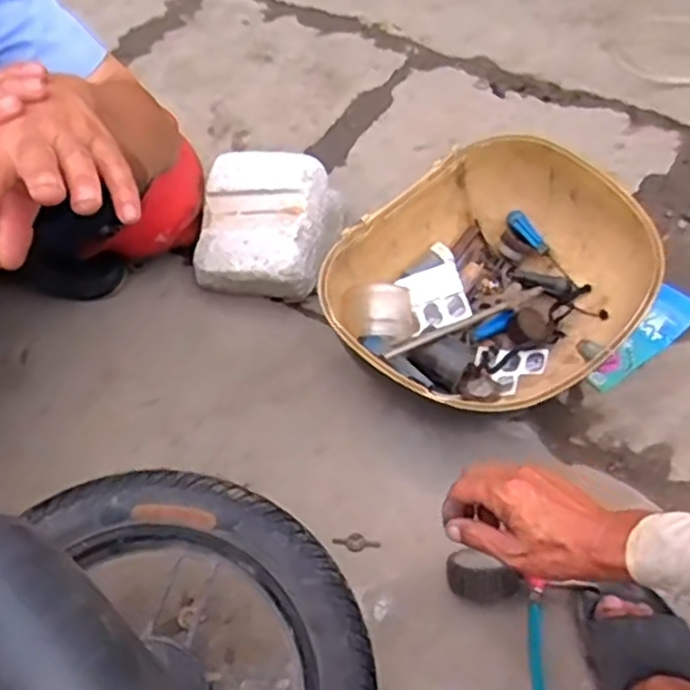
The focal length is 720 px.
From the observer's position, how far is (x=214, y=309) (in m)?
1.021

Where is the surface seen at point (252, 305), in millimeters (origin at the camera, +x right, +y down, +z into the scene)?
(-131, -56, 1026)

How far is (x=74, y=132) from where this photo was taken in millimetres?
459

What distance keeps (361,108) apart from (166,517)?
0.861 metres

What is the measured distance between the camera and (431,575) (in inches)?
31.21

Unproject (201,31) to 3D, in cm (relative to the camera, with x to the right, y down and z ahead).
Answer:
(-27.9, -60.7, 140.1)

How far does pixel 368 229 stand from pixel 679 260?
47.1 centimetres

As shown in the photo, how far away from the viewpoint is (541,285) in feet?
3.156

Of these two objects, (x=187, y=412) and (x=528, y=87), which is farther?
(x=528, y=87)

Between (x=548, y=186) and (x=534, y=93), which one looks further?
(x=534, y=93)

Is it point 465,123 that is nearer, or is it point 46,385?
point 46,385

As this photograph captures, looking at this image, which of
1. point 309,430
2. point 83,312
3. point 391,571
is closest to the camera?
point 391,571

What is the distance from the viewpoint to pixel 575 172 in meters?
0.926

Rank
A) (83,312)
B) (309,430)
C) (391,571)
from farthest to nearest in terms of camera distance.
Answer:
(83,312) → (309,430) → (391,571)

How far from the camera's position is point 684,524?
0.504 m

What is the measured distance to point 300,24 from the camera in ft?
4.521

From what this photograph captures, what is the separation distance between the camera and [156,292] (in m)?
1.051

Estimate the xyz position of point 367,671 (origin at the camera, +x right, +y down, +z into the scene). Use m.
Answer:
(0.018, 0.257, 0.571)

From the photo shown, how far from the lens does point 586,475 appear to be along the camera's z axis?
864mm

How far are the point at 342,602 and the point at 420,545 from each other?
0.248 m

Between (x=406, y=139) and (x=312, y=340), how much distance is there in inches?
17.83

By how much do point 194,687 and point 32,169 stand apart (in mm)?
408

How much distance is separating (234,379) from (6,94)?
53.9cm
